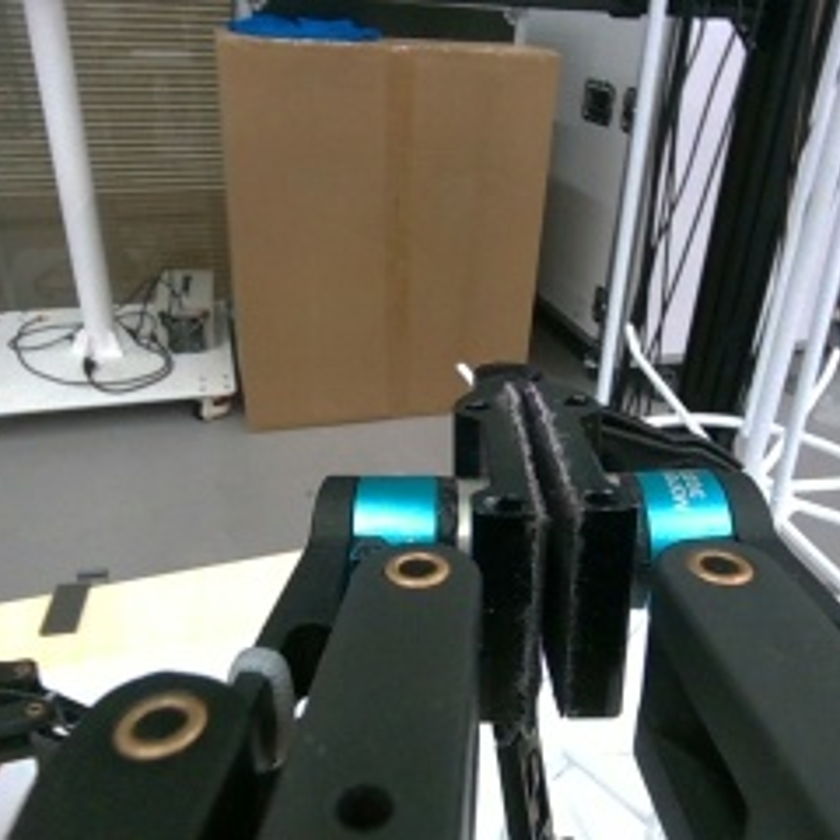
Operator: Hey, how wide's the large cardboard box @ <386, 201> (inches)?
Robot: It's about 28.8 in across.
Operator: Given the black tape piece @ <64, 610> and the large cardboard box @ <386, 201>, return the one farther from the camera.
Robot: The large cardboard box is more distant.
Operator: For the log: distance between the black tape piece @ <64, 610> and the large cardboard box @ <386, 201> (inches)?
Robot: I'd say 55.8 in.
